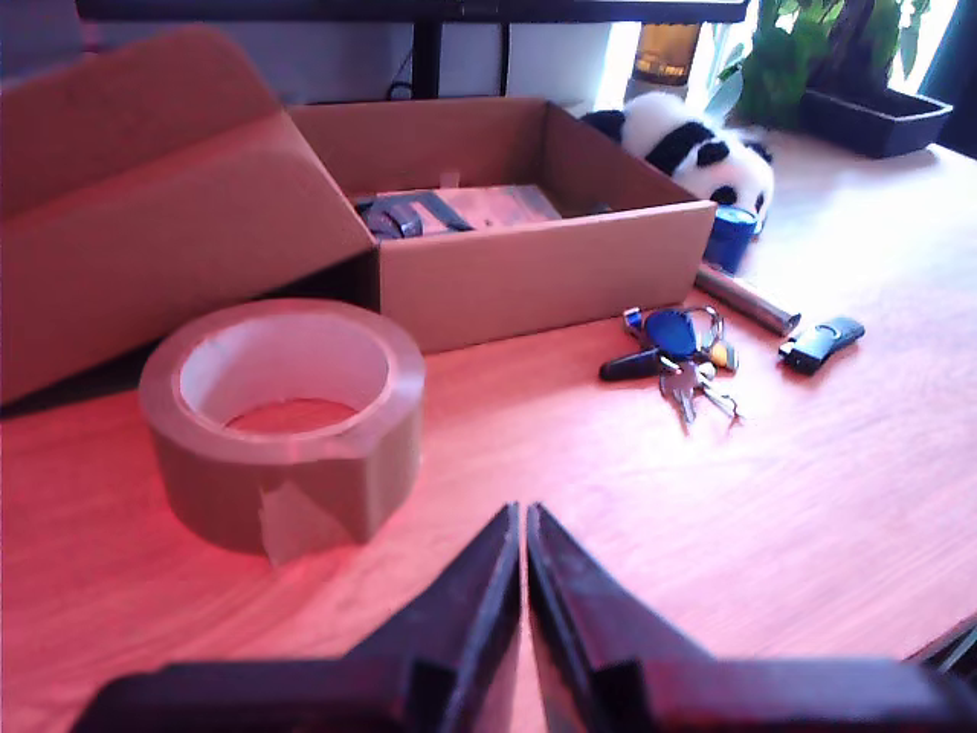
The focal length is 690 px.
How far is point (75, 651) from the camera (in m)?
0.22
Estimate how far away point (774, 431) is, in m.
0.35
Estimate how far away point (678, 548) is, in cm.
28.4
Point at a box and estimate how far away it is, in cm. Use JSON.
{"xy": [463, 289], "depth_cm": 35.4}
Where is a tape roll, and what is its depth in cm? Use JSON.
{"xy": [280, 495], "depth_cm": 23.9}
